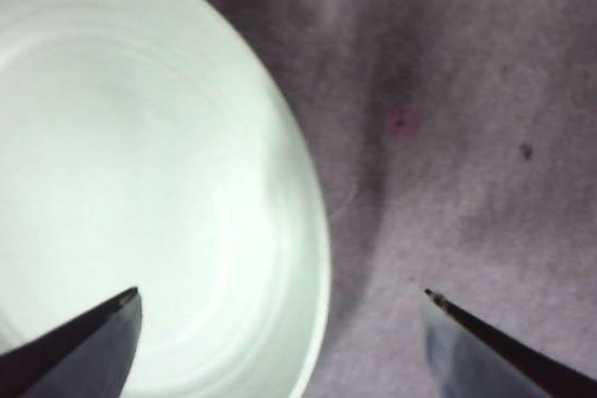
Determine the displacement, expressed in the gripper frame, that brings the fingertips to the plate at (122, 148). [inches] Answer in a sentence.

The move is 2.5 in left, 1.0 in up and 2.8 in forward.

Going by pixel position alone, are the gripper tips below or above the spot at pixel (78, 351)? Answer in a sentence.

The gripper tips appear above the spot at pixel (78, 351) in the image.

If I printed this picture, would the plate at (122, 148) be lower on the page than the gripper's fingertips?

No.

